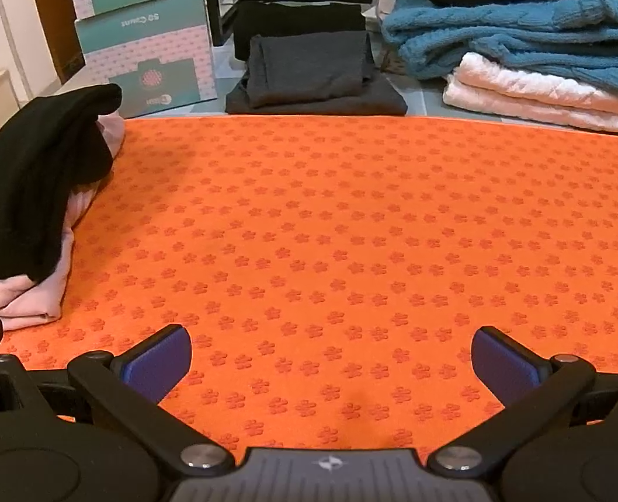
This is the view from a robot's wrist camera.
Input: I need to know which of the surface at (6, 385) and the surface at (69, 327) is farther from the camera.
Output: surface at (69, 327)
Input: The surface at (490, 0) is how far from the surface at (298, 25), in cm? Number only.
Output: 27.0
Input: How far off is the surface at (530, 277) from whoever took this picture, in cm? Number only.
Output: 31.2
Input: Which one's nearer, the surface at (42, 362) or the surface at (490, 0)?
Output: surface at (42, 362)
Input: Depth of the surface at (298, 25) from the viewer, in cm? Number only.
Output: 55.7
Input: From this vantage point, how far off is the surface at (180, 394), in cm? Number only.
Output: 26.7
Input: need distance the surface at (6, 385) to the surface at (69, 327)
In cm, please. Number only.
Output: 26.5
